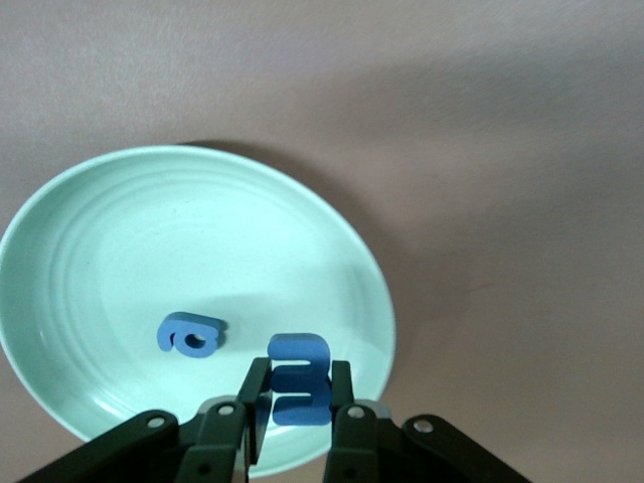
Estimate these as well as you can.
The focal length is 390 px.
**Question:** Distance of the blue three-pronged letter at (297, 381) from the lens?
A: 148 millimeters
B: 87 millimeters
**Answer:** A

**Question:** What's the depth of pixel (203, 297) in this frame?
A: 446 millimeters
B: 213 millimeters
C: 1951 millimeters
D: 933 millimeters
**Answer:** B

**Question:** Pixel (283, 316) further away than pixel (87, 187)?
A: No
B: Yes
**Answer:** B

**Question:** Quick one: depth of the rounded blue letter at (190, 334)?
A: 457 millimeters
B: 217 millimeters
**Answer:** B

**Question:** Work out how far pixel (315, 180) is from the camera's viewpoint.
A: 192 millimeters
B: 58 millimeters
C: 106 millimeters
**Answer:** A

**Question:** Give me the depth of pixel (582, 177).
A: 191 millimeters
B: 389 millimeters
**Answer:** A

